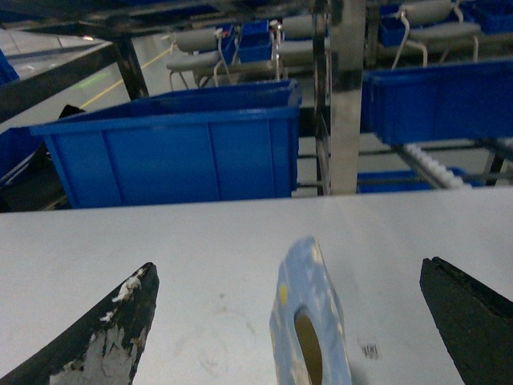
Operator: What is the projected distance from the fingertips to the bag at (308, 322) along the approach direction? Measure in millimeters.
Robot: 38 mm.
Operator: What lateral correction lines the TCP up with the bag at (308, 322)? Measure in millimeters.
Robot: 15 mm right.
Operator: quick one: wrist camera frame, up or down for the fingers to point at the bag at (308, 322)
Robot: Down.
